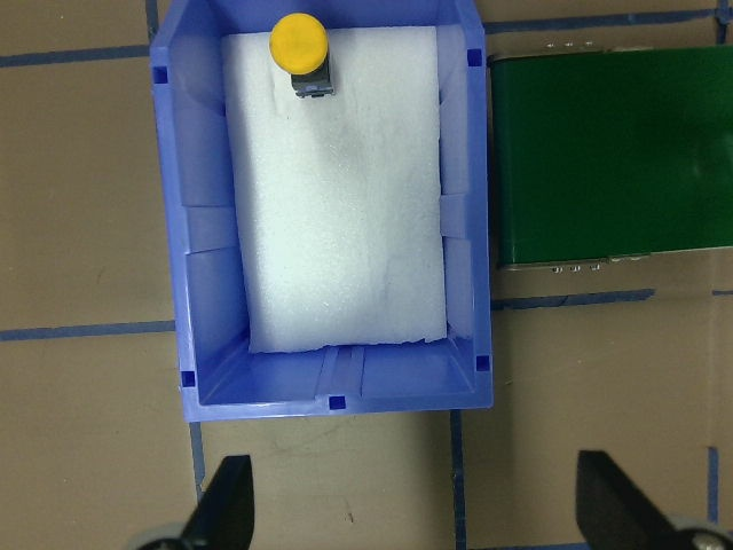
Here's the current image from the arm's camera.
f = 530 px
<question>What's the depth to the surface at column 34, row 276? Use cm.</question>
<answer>46.9 cm.</answer>
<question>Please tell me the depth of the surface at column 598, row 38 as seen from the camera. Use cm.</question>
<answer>44.8 cm.</answer>
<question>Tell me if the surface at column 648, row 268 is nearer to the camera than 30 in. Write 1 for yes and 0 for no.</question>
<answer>1</answer>
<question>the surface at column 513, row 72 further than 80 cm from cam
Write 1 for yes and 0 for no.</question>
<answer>0</answer>
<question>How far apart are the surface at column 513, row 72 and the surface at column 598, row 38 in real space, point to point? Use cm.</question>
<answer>12.5 cm.</answer>
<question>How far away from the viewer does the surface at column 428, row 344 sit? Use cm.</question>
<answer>44.9 cm.</answer>
